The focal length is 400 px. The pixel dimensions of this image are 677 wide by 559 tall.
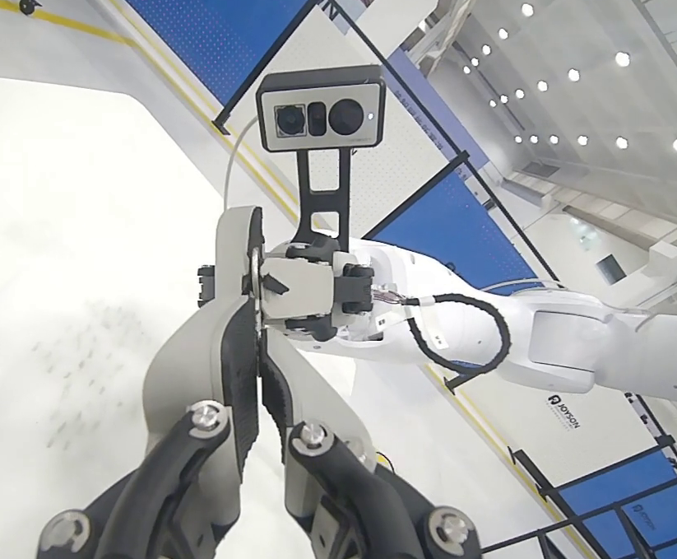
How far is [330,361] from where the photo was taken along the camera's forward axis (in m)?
0.648

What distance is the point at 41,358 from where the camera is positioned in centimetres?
24.6

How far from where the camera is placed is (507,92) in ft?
22.024

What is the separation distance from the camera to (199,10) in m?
2.758

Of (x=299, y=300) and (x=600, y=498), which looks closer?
(x=299, y=300)

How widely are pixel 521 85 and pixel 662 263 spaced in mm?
3268

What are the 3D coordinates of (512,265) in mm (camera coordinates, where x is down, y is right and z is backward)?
(-92, 1293, -3225)

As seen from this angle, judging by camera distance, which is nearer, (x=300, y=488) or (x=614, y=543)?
(x=300, y=488)

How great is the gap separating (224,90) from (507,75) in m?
5.233

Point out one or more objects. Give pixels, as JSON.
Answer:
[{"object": "key", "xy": [255, 272]}]

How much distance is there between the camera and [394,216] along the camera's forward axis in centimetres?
316.0

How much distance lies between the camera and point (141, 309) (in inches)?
14.07

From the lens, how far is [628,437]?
3.742m

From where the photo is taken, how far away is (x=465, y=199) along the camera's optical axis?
309.1cm

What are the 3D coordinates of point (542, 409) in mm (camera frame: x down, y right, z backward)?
(1193, 1866, -3755)

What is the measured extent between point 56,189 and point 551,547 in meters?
2.429

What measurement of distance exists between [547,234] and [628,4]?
2.778 metres

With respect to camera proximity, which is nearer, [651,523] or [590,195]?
[651,523]
